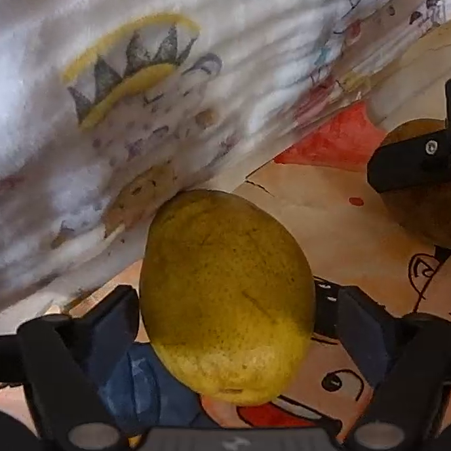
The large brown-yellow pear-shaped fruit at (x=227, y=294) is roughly 5.0 cm across.
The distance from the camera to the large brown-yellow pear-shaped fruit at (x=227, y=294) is 12.3 cm.
